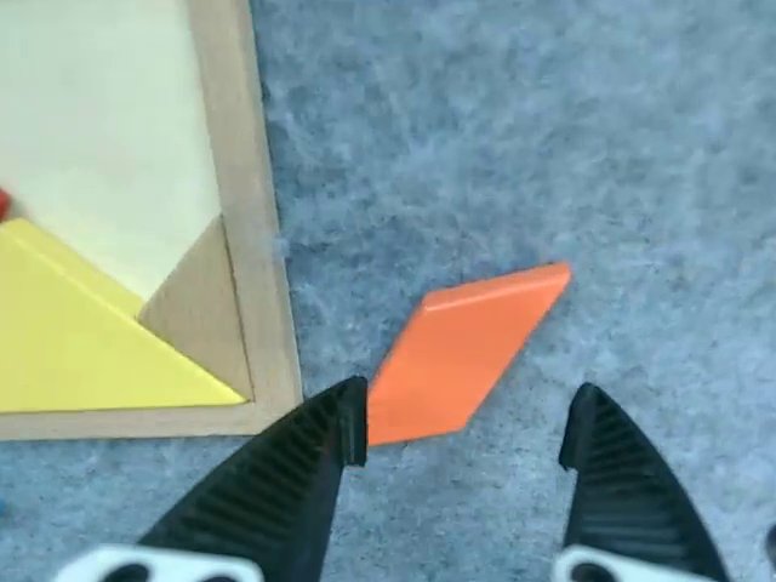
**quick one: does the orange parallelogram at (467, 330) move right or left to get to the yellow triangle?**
Left

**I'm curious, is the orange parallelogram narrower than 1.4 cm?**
No

